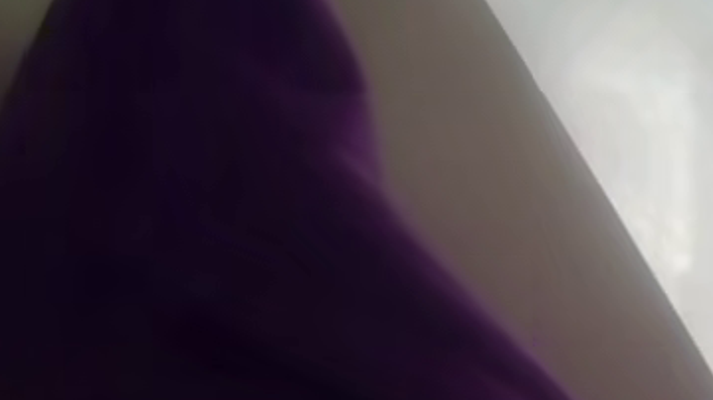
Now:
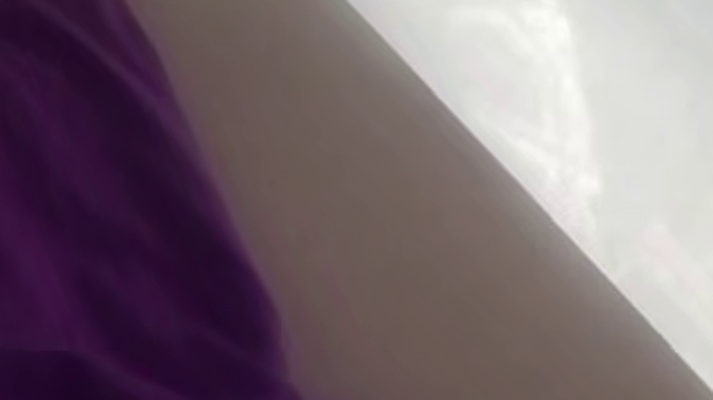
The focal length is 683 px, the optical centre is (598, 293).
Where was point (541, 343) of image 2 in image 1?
[657, 395]
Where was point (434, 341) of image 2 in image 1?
[594, 378]
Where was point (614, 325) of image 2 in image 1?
[704, 395]
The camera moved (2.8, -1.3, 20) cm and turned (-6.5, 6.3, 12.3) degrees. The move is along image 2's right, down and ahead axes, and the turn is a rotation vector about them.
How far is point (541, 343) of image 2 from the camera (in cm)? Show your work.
In image 1: (657, 395)
Lens distortion: small
With the camera's turn undone = (657, 395) rotated by (6.5, -6.3, -12.3) degrees = (594, 310)
Disparity in x = 594 - 541 = 53 px
Pixels from centre = 594 - 598 = -4 px
Depth = (focal length × move right - pixels from centre × move ahead) / disparity = (683 × 2.8 - (-4) × 20) / 53 = (1912.4 - (-80)) / 53 = 1992.4 / 53 = 37.6 cm
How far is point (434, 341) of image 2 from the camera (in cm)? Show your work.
In image 1: (594, 378)
Lens distortion: small
With the camera's turn undone = (594, 378) rotated by (6.5, -6.3, -12.3) degrees = (529, 308)
Disparity in x = 529 - 434 = 95 px
Pixels from centre = 529 - 598 = -69 px
Depth = (focal length × move right - pixels from centre × move ahead) / disparity = (683 × 2.8 - (-69) × 20) / 95 = (1912.4 - (-1380)) / 95 = 3292.4 / 95 = 34.7 cm
